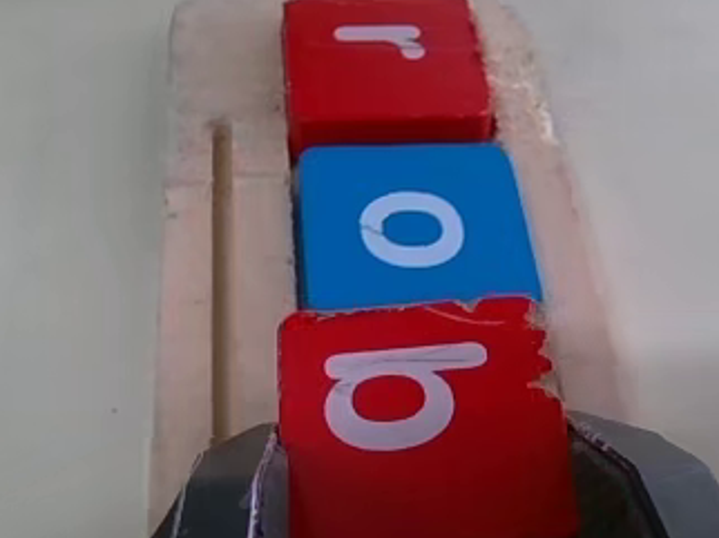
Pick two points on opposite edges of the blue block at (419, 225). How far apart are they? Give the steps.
Actual size: about 3.1 cm
Endpoints: (297, 230), (525, 221)
Size in the image = sqrt((525 - 297)^2 + (230 - 221)^2) = 228 px
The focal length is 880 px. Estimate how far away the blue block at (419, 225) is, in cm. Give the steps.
Distance from the camera = focal length * actual size / size in the image = 880 * 3.1 / 228 = 12.0 cm
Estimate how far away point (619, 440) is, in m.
0.087
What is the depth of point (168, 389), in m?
0.115
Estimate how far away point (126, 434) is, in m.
0.113
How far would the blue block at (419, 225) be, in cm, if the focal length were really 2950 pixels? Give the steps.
Distance from the camera = focal length * actual size / size in the image = 2950 * 3.1 / 228 = 40.1 cm
